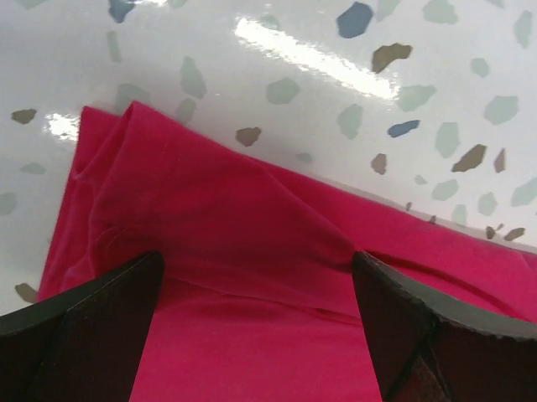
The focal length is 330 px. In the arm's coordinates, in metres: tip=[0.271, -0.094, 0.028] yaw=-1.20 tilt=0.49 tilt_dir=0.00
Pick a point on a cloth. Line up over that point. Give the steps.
Cloth: pixel (256, 320)
Going straight down, the gripper lands at: (254, 252)
Offset right in the picture: about 0.001 m
Offset up in the picture: about -0.040 m
Picture right, in the arm's axes = (cos(yaw), sin(yaw)) = (cos(-1.20), sin(-1.20)) = (0.362, -0.932)
Picture up, in the arm's axes = (-sin(yaw), cos(yaw)) = (0.932, 0.362)
Move = offset right * picture right + offset up * picture up = 0.001 * (0.362, -0.932) + (-0.040) * (0.932, 0.362) = (-0.037, -0.015) m
Goal = tip + move = (0.271, -0.094) + (-0.037, -0.015) = (0.234, -0.109) m
Distance to move = sqrt((-0.037)^2 + (-0.015)^2) = 0.040 m
Lined up before the move (within 0.02 m)? 0.040 >= 0.02, so no
